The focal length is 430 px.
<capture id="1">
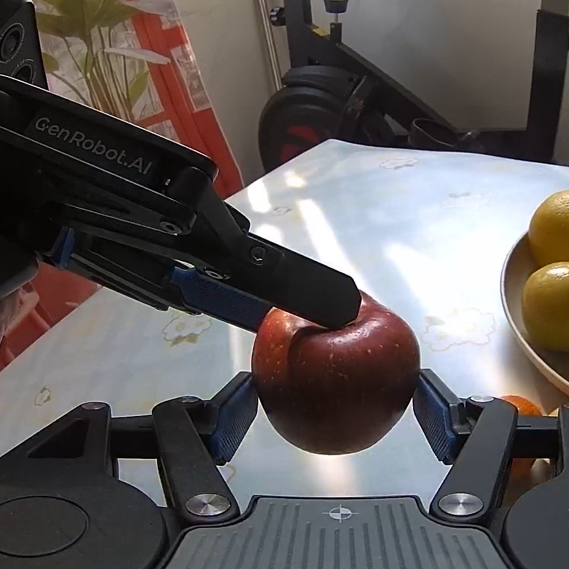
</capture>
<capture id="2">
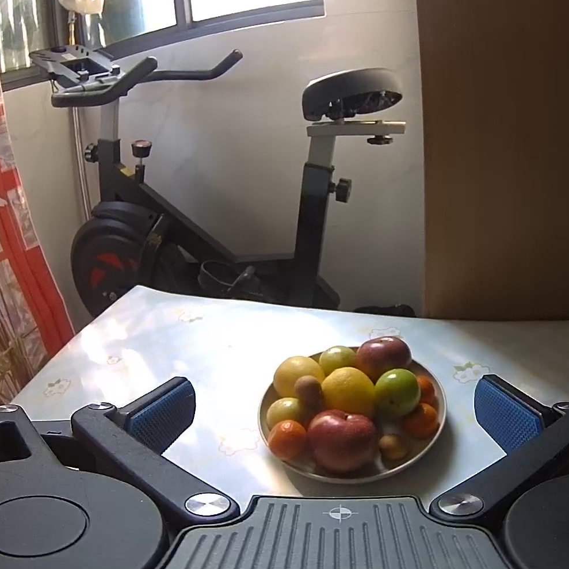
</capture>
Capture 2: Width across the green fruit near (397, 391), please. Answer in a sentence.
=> Edge to edge, the green fruit near (397, 391) spans 4.7 centimetres.
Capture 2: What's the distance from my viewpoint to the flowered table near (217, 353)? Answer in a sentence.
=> In camera coordinates, the flowered table near (217, 353) has a depth of 57.9 centimetres.
